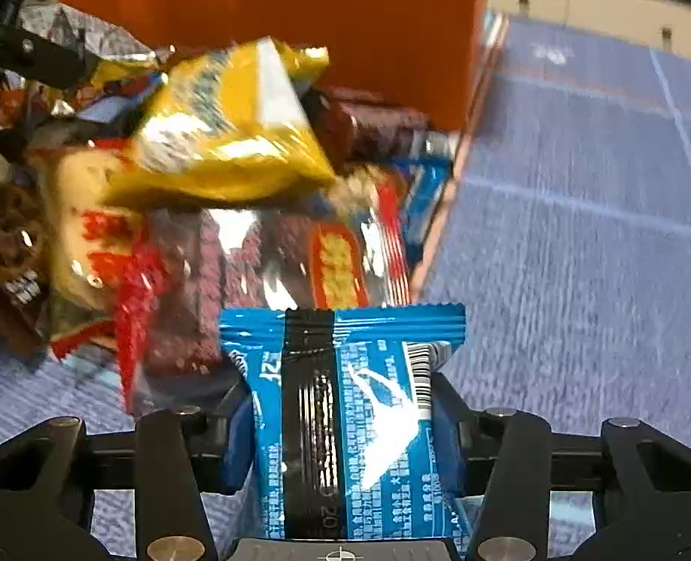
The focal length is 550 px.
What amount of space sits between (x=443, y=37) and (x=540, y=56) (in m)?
0.19

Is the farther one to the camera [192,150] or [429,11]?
[429,11]

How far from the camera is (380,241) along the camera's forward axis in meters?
0.21

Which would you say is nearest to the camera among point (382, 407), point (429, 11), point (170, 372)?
point (382, 407)

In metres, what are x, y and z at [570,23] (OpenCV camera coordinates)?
(0.625, -0.708, 1.354)

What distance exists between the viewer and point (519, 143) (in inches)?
12.57

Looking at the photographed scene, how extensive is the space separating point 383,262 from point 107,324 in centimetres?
10.5

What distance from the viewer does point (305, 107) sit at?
0.846ft

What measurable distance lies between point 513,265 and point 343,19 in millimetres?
167

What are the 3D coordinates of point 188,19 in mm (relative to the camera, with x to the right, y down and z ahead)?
(-99, -163, 317)

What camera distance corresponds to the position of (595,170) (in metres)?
0.30

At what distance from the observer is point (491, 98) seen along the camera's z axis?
36.4 centimetres

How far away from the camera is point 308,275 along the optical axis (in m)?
0.20

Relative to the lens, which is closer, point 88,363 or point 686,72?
point 88,363

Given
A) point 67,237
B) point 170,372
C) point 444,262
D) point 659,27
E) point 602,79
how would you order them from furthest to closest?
1. point 659,27
2. point 602,79
3. point 444,262
4. point 67,237
5. point 170,372

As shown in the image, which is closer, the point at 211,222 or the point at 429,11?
the point at 211,222

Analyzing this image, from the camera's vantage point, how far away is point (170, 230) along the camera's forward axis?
194mm

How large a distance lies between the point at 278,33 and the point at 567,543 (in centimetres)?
29.7

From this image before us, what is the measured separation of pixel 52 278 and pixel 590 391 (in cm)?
21.2

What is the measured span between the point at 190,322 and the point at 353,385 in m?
0.09

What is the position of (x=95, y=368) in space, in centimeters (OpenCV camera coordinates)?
(-9.7, 3.5, 20.1)

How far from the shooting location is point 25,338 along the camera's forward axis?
7.73 inches

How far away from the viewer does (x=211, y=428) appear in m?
0.09
